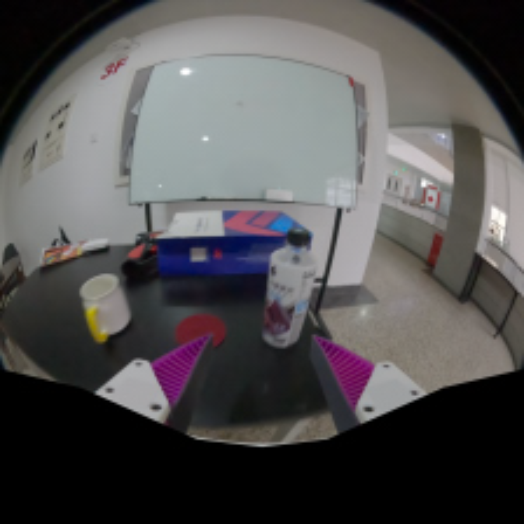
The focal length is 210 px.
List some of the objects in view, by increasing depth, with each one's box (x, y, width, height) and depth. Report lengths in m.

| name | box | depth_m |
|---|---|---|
| white mug | [80, 274, 51, 70] | 0.254 |
| clear plastic bottle | [262, 229, 54, 120] | 0.264 |
| red round coaster | [175, 313, 52, 33] | 0.337 |
| black red object | [122, 232, 37, 46] | 0.467 |
| blue cardboard box | [157, 211, 147, 65] | 0.511 |
| whiteboard | [131, 56, 227, 150] | 0.800 |

